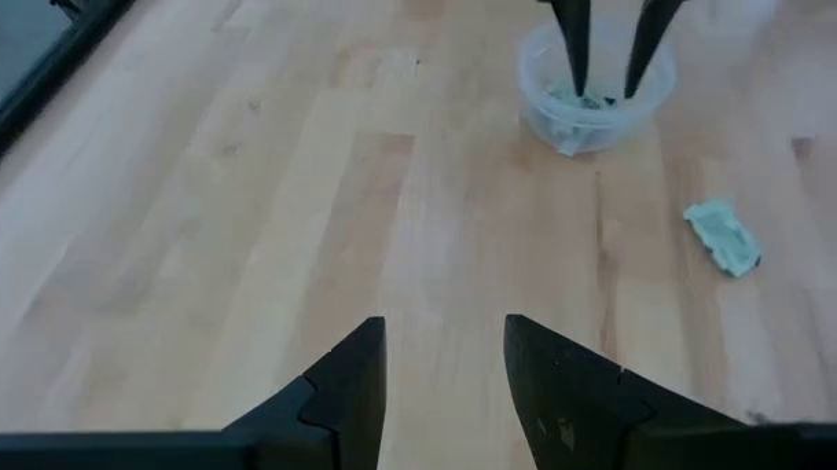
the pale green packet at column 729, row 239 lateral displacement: 8.0 inches right.
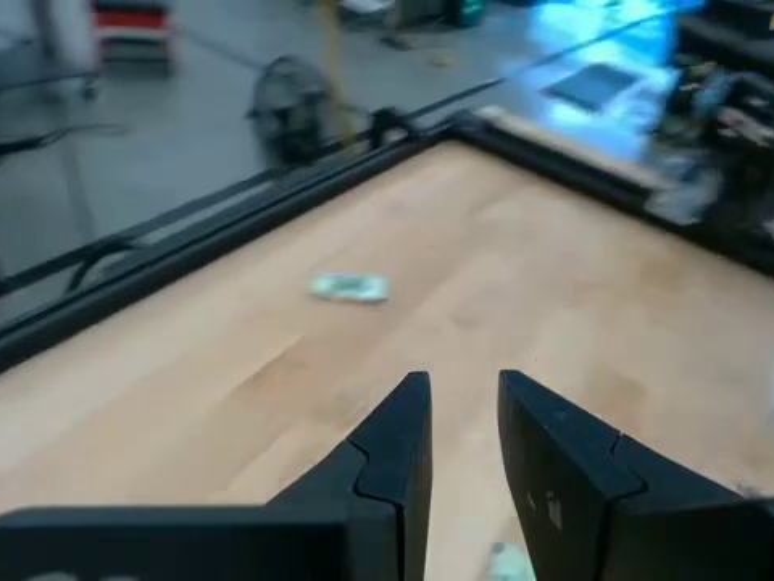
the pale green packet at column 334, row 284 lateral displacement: 3.0 inches left.
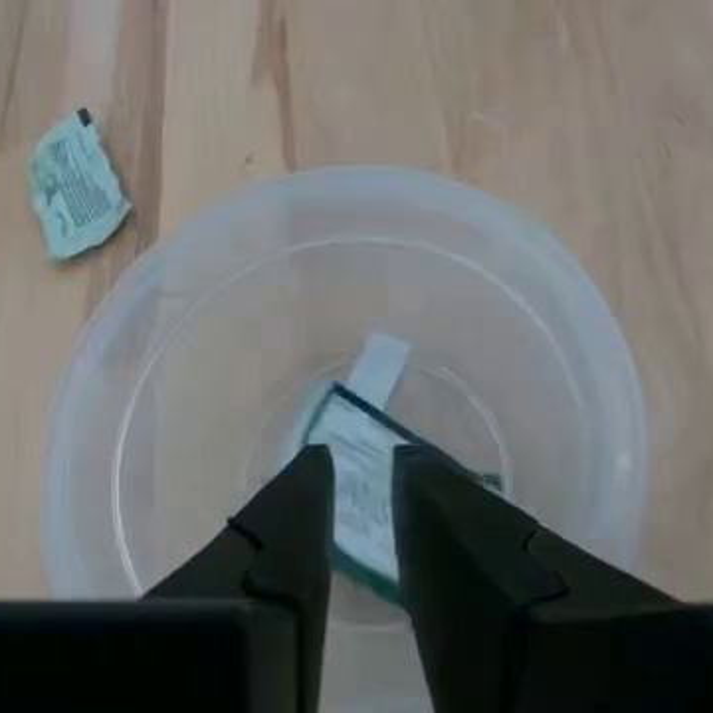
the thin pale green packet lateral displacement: 3.4 inches left.
